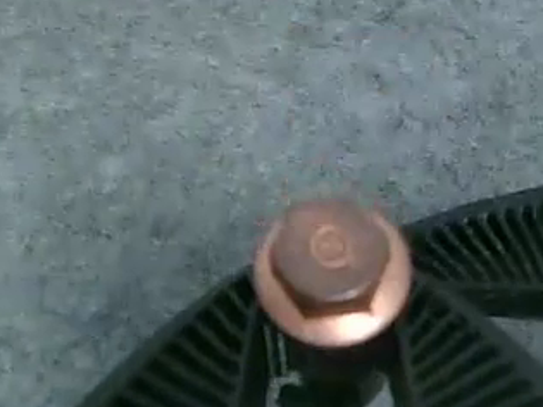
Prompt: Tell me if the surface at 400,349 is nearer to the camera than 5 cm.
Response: No.

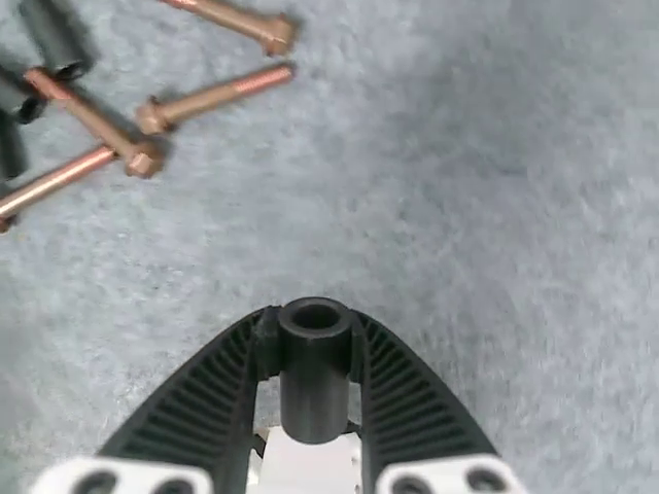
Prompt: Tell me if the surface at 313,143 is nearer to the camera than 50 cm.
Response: Yes.

